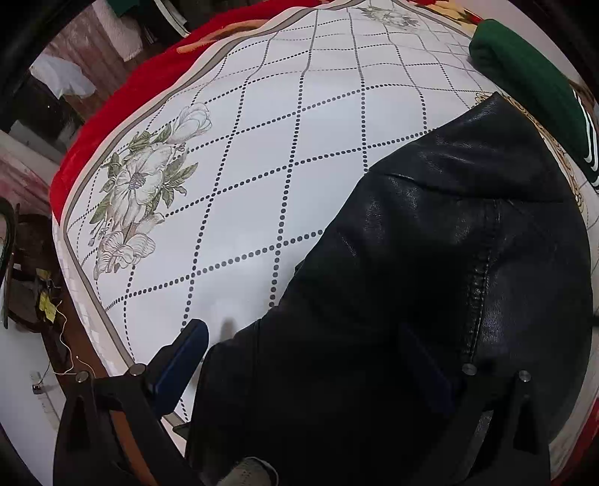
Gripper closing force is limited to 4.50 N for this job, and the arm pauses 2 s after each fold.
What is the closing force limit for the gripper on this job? The gripper closing force is limited to 4.50 N.
Which one is less deep in the scene, pixel 116,167 or pixel 407,106? pixel 407,106
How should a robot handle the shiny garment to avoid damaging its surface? Grip gently, without scratching or snagging
Tell me the distance from the camera to the black leather jacket located at 431,262. about 109 mm
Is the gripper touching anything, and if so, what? The gripper's fingers are at the black leather-like garment, but a firm grasp isn't clear.
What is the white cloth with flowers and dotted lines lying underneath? A black leather-like garment
